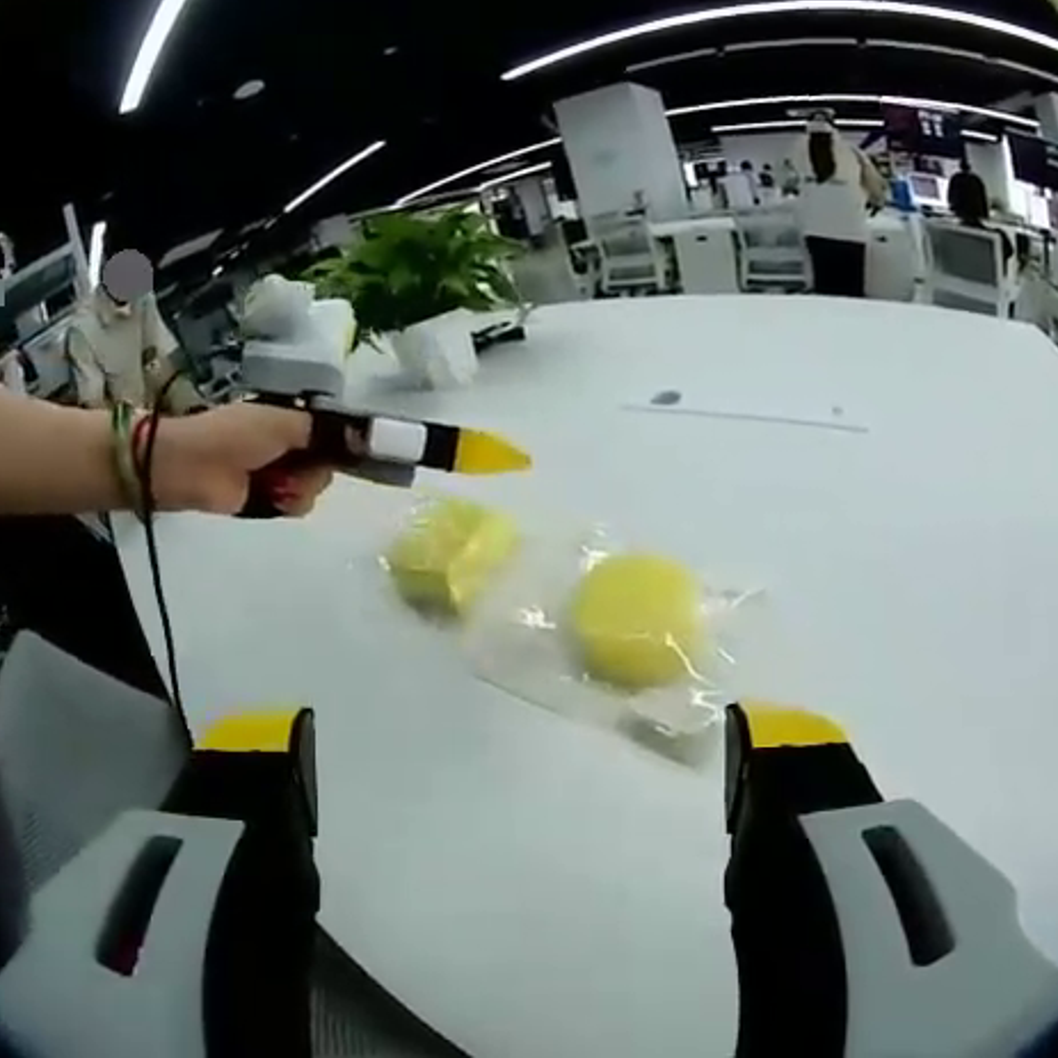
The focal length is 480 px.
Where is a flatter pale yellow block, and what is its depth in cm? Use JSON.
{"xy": [458, 542], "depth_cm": 36.1}
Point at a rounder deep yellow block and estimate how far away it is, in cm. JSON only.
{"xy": [640, 636], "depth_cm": 24.7}
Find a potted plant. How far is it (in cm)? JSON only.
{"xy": [417, 268], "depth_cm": 71.5}
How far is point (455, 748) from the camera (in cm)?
25.6
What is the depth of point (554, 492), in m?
0.461
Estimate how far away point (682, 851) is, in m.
0.171
